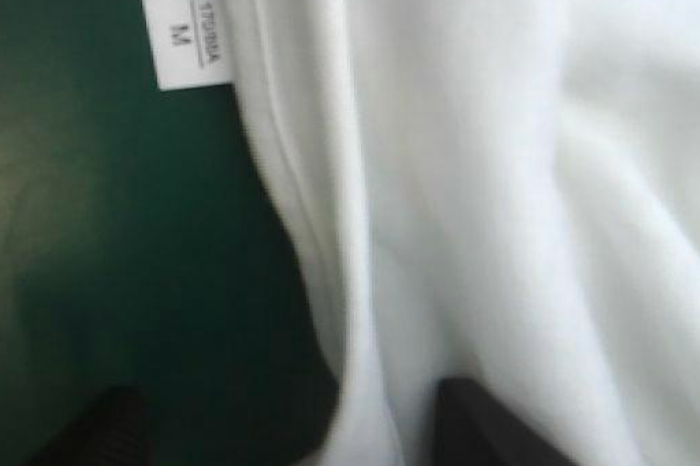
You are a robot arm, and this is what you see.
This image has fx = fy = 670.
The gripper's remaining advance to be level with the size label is 11 millimeters.
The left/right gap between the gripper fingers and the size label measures 17 millimeters left.
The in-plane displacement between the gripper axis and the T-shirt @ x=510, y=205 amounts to 33 millimeters right and 42 millimeters up.
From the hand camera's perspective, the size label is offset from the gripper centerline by 66 millimeters up.
